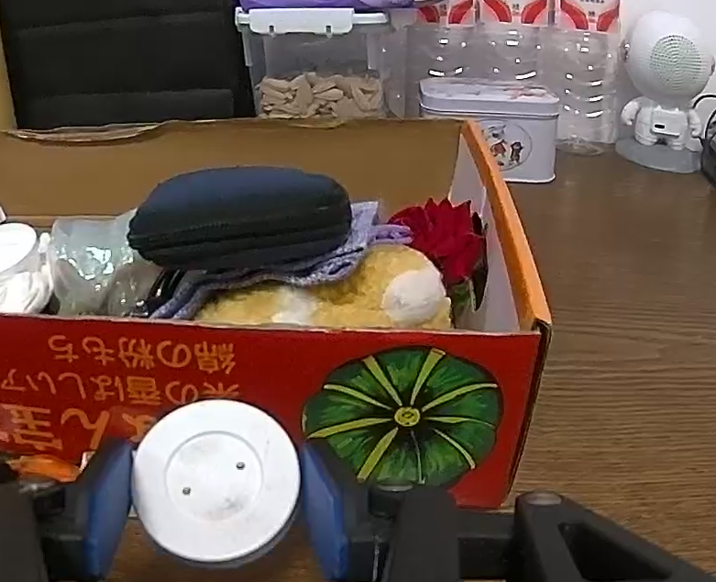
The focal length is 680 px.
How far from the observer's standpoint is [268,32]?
1.515 ft

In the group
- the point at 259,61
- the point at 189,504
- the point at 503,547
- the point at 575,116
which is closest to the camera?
the point at 503,547

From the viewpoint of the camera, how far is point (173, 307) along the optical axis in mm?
230

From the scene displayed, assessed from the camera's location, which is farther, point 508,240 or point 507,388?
point 508,240

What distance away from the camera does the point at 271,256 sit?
215 mm

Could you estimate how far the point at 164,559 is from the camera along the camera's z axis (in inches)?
7.78

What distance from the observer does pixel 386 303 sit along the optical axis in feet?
0.776

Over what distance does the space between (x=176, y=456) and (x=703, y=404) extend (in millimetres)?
235

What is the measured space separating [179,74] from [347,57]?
0.140 meters

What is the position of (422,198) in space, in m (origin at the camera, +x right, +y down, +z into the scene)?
(0.039, -0.055, 0.407)

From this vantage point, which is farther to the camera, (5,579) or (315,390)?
(315,390)

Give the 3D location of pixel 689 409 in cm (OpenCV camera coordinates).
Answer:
(14.5, 4.9, 26.7)

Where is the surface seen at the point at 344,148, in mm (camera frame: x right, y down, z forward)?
(-7, -83, 394)

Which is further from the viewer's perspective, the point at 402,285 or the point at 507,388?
the point at 402,285

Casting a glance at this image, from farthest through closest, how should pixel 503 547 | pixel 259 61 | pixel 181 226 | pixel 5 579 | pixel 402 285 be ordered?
1. pixel 259 61
2. pixel 402 285
3. pixel 181 226
4. pixel 503 547
5. pixel 5 579

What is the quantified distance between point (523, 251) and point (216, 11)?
0.358 metres

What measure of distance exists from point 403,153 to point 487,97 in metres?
0.129

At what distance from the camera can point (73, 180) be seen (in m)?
0.412

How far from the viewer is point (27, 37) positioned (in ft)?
1.659

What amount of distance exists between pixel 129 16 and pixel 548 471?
0.454 metres

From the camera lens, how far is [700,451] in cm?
24.4

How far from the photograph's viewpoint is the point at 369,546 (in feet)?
0.315

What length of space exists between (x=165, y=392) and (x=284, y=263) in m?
0.056
